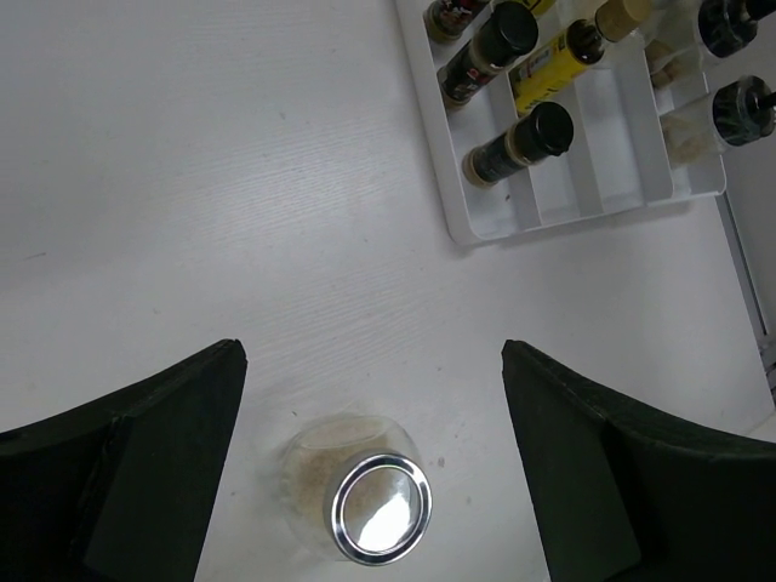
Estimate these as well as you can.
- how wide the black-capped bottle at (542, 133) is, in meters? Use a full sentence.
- A grasp on the black-capped bottle at (542, 133) requires a jaw opening of about 0.034 meters.
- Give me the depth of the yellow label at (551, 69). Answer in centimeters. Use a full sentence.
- Relative to the camera, the yellow label at (551, 69) sits at a depth of 39.7 centimeters.
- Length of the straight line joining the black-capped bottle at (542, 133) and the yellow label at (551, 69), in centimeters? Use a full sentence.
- The vector from the black-capped bottle at (542, 133) to the yellow label at (551, 69) has a length of 8.5 centimeters.
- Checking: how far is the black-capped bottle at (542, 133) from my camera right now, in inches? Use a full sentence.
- The camera sees the black-capped bottle at (542, 133) at a depth of 13.9 inches.
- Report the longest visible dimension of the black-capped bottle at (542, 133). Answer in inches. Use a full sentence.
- The actual length of the black-capped bottle at (542, 133) is close to 4.2 inches.
